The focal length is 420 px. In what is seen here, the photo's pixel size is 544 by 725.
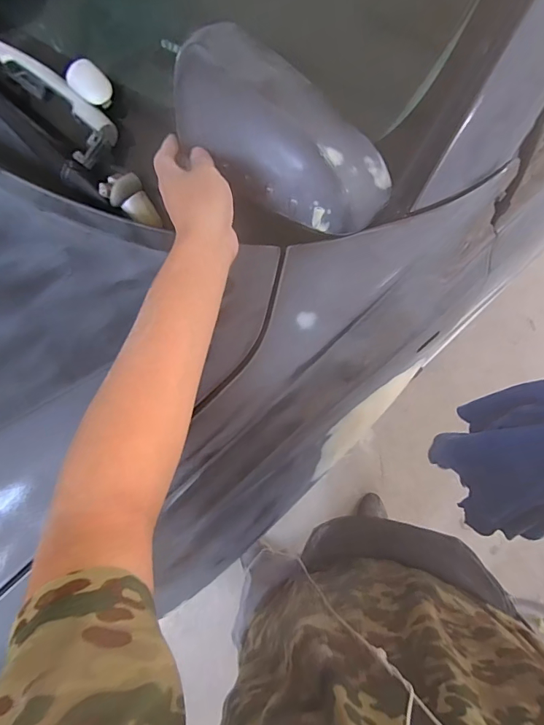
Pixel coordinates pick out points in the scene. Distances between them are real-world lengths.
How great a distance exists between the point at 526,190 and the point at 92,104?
547 millimetres

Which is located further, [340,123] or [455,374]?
[455,374]

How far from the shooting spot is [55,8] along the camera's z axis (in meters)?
0.483

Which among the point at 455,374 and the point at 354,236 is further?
the point at 455,374

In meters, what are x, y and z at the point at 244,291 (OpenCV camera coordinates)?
(-0.028, -0.072, 0.419)

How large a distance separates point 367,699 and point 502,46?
0.539 m

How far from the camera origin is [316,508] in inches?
52.42

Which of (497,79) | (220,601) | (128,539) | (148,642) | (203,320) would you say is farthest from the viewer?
(220,601)

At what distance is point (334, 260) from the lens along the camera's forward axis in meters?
0.419

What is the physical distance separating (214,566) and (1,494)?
0.300 meters

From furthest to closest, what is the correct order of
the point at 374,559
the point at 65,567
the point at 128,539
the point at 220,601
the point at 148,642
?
the point at 220,601, the point at 374,559, the point at 128,539, the point at 65,567, the point at 148,642

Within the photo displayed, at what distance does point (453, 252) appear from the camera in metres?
0.491

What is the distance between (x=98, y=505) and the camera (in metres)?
0.278

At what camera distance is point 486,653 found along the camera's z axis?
303 millimetres

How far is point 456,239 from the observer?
474 mm

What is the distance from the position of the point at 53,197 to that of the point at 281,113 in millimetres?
266

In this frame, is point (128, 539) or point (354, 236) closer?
point (128, 539)

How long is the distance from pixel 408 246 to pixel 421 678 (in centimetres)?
36.8

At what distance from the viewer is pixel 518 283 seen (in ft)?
4.851

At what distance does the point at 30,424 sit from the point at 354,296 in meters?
0.352

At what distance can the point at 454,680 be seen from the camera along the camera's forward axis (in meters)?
0.251

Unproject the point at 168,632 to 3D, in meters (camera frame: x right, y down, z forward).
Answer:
(-0.312, 0.814, 1.257)

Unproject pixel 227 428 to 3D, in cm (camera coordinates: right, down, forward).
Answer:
(-4.6, 6.8, 43.1)
